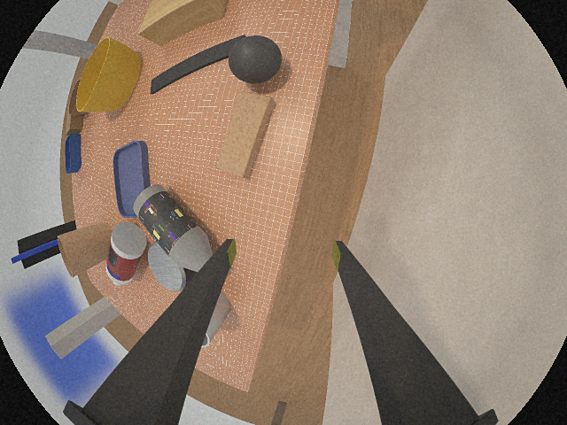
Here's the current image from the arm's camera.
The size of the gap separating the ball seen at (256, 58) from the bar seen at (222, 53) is 0.8 inches.
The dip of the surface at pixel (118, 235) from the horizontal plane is 90 deg.
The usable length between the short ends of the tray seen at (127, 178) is 4.9 inches.
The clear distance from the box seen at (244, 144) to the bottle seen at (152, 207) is 2.9 inches.
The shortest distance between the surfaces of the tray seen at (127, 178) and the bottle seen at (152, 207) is 0.6 inches.
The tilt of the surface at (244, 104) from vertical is 90 deg.
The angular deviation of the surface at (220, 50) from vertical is 90 deg.
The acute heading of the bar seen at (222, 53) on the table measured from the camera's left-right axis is 6 deg.
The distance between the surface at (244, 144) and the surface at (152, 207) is 5.4 inches.
